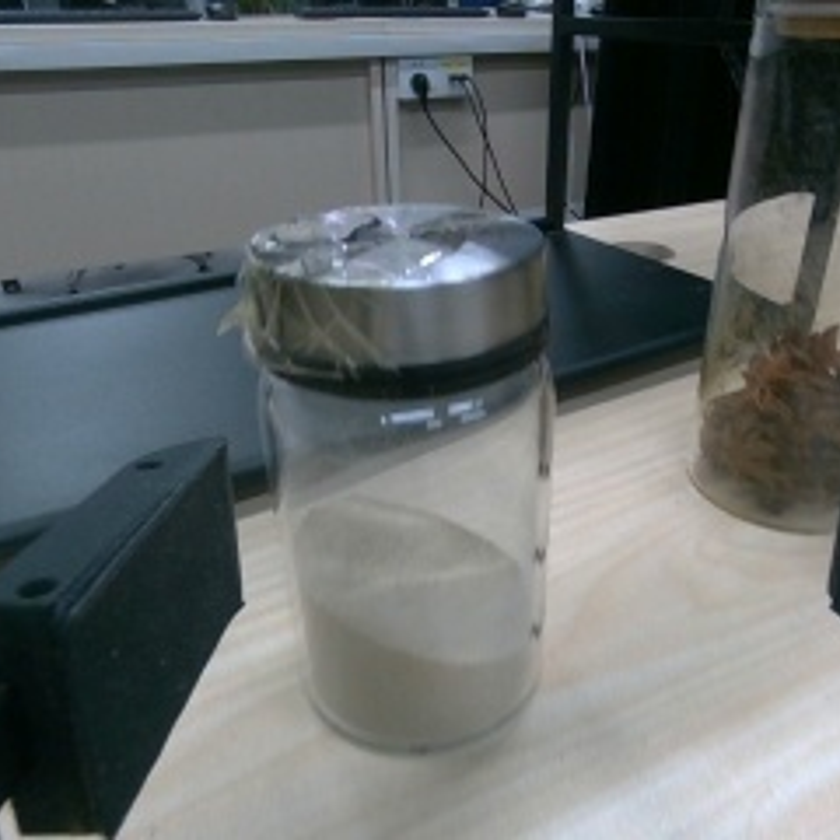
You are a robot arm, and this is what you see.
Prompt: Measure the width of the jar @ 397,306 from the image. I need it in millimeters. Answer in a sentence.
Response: I'd estimate 52 millimetres.

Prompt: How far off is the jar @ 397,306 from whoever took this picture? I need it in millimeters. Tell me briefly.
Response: Looks like 117 millimetres.

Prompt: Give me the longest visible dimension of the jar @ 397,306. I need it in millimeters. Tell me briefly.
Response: About 112 millimetres, I think.

